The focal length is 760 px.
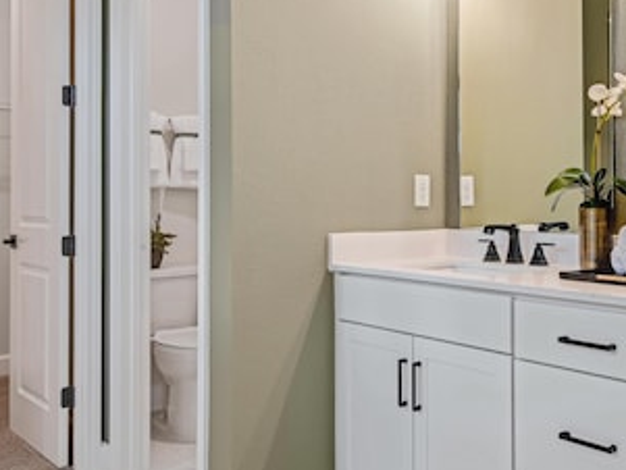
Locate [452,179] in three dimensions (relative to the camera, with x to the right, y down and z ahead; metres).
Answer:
(0.51, -0.20, 2.69)

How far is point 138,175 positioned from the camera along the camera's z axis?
9.71ft

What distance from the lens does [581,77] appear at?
7.30 ft

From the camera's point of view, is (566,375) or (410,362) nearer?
(566,375)

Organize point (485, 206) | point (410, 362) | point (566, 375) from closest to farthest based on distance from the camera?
point (566, 375)
point (410, 362)
point (485, 206)

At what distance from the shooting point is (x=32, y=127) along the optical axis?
3.32 meters

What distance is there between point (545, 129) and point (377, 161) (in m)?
0.56

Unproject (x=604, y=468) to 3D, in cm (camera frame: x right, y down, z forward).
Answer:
(63, 50, 159)

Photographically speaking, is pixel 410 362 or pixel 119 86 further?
pixel 119 86

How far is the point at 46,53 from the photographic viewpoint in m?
3.16

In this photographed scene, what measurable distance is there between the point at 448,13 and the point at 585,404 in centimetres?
158

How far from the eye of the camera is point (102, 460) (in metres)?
3.05

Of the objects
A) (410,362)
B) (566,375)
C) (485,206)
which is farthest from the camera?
(485,206)

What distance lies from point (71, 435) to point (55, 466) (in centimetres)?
14

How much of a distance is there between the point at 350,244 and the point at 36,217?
1.52 m

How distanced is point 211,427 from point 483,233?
1.08 meters

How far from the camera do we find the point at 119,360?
2993 millimetres

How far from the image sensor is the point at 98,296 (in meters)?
3.03

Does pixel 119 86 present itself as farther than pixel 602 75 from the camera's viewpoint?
Yes

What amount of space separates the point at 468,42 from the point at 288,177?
0.86 meters

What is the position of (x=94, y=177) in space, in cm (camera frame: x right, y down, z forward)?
(-83, -22, 302)

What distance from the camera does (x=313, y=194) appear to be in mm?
2374

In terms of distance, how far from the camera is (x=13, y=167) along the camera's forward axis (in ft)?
11.6
